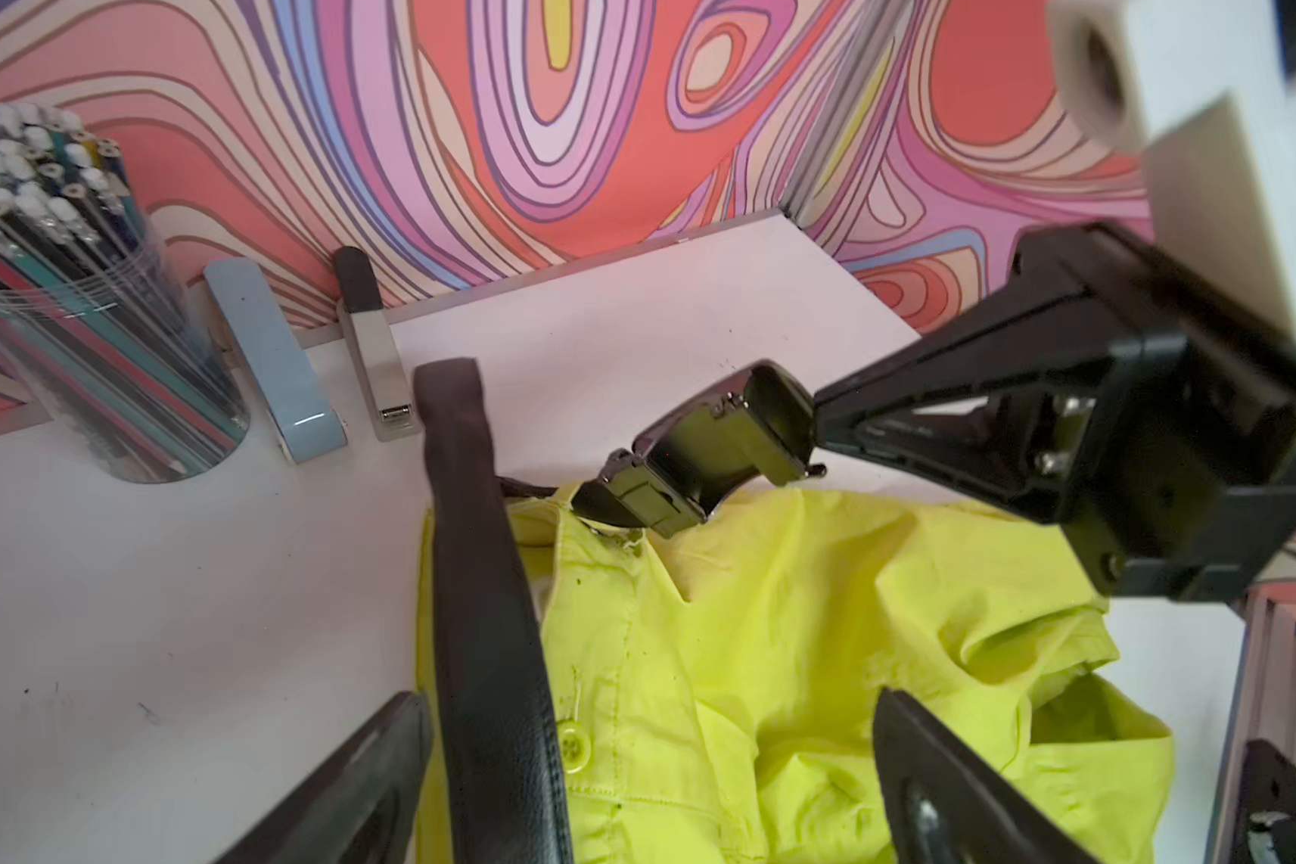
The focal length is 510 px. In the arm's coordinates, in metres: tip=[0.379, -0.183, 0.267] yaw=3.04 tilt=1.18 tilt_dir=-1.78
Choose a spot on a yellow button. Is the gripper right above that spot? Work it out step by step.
Yellow button: pixel (576, 749)
Spot straight below the gripper: (570, 794)
Offset right in the picture ~ 0.001 m
Offset up in the picture ~ 0.012 m
Picture right, in the arm's axes = (cos(yaw), sin(yaw)) = (cos(3.04), sin(3.04)) = (-0.995, 0.101)
Picture up, in the arm's axes = (-sin(yaw), cos(yaw)) = (-0.101, -0.995)
Move = offset right * picture right + offset up * picture up = 0.001 * (-0.995, 0.101) + 0.012 * (-0.101, -0.995) = (-0.002, -0.012) m
Goal = tip + move = (0.379, -0.183) + (-0.002, -0.012) = (0.377, -0.195) m
Distance to move = sqrt((-0.002)**2 + (-0.012)**2) = 0.012 m
Lined up (within 0.02 m)? 0.012 < 0.02, so yes
